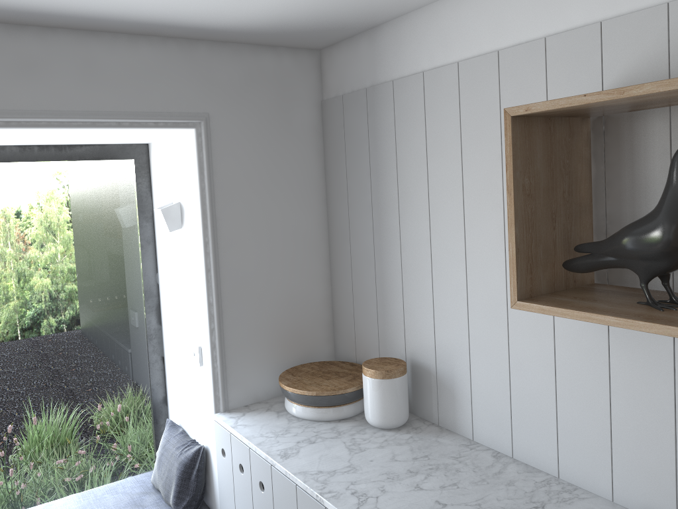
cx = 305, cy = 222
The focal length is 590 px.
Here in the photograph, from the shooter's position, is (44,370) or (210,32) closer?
(210,32)

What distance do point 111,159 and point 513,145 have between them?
1.84m

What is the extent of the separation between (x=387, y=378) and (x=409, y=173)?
70cm

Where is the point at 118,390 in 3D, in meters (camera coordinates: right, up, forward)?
(-0.84, -0.75, 2.62)

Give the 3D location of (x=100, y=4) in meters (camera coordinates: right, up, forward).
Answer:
(-0.60, 0.63, 1.70)

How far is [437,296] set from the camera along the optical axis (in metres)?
1.95

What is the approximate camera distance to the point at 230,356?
225 centimetres

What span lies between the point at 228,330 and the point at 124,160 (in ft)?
3.08

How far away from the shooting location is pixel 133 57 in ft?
6.67

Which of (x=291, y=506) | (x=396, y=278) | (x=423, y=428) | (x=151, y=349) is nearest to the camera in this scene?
(x=291, y=506)

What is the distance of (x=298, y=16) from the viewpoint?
1932 millimetres

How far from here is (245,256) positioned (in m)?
2.28

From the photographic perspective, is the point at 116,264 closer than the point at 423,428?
No

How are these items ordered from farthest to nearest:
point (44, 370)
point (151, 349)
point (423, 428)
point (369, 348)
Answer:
point (151, 349) → point (44, 370) → point (369, 348) → point (423, 428)

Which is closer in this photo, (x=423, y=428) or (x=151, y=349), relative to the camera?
(x=423, y=428)

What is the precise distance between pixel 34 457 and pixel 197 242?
1.17 meters

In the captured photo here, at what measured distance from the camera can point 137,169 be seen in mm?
2635

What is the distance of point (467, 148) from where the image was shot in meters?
1.79

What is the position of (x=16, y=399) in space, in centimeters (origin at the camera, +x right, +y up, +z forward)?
(-118, -73, 241)

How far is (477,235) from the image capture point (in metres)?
1.78

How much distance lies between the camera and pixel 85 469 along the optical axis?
8.38 feet

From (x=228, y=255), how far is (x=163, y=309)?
0.61m

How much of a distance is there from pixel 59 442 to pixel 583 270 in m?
2.21
